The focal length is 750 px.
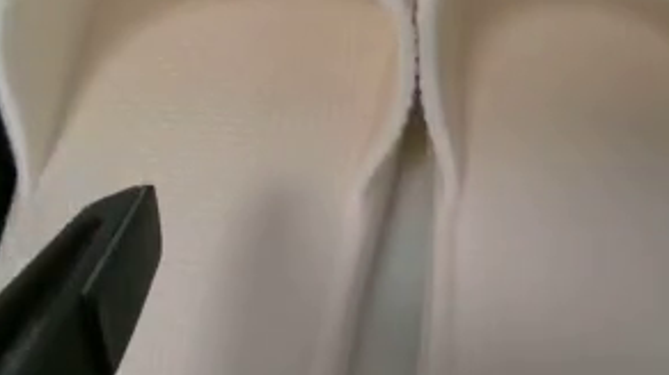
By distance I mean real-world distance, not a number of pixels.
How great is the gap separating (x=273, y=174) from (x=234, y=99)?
2.7 cm

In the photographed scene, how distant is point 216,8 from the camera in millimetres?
212

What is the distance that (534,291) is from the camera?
0.558 ft

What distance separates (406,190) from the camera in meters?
0.191

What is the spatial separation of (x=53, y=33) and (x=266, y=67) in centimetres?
5.4

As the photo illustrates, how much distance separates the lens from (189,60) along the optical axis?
8.42 inches

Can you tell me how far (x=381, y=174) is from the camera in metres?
0.191

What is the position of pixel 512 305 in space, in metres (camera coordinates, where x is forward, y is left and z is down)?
(0.170, -0.041, 0.027)

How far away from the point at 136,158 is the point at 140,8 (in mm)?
41

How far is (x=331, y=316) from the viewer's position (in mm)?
174

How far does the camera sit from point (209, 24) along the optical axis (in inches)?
8.41

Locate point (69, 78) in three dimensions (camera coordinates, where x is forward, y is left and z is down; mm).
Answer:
(208, 70, -28)

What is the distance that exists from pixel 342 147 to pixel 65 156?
74 millimetres

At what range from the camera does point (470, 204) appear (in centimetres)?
18.5

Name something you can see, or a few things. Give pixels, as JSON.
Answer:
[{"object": "cream slippers", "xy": [564, 273]}]
